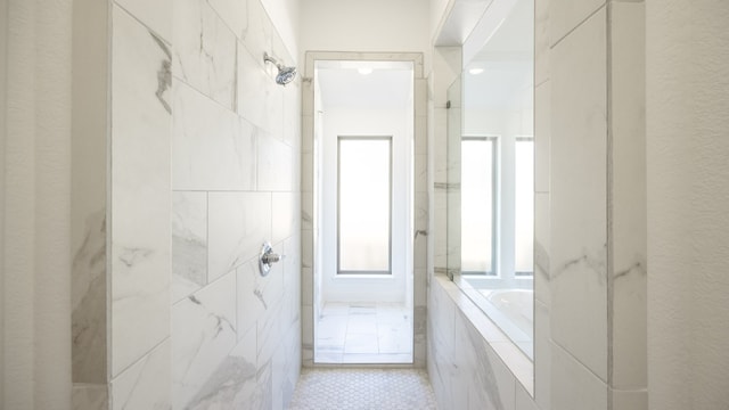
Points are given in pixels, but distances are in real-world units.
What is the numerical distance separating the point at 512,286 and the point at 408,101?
2.54m

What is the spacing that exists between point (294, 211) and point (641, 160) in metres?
1.84

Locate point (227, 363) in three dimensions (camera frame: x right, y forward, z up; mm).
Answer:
(-414, 1112, -479)

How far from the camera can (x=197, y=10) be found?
0.92 metres

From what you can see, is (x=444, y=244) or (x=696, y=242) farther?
(x=444, y=244)

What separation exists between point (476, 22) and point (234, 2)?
126 centimetres

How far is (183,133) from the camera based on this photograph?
33.6 inches

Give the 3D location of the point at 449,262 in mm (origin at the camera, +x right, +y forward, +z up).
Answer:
(492, 2139, -333)

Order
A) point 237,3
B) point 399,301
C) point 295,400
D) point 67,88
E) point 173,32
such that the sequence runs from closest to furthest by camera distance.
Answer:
point 67,88
point 173,32
point 237,3
point 295,400
point 399,301

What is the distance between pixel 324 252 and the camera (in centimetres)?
403

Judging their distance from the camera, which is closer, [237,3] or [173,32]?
[173,32]

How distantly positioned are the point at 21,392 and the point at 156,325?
19cm

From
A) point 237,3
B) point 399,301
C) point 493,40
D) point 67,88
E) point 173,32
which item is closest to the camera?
point 67,88

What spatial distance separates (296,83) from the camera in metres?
2.24

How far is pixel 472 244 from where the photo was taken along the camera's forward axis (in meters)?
2.00

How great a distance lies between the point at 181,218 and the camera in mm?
842

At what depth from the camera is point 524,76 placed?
5.10 ft

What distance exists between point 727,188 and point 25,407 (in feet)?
3.27

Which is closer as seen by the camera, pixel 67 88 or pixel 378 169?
pixel 67 88

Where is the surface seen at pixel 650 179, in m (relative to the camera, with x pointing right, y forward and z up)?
(0.41, 0.53, 0.04)

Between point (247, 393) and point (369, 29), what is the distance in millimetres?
2134

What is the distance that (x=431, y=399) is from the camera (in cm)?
212

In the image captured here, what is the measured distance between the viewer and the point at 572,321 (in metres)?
0.62
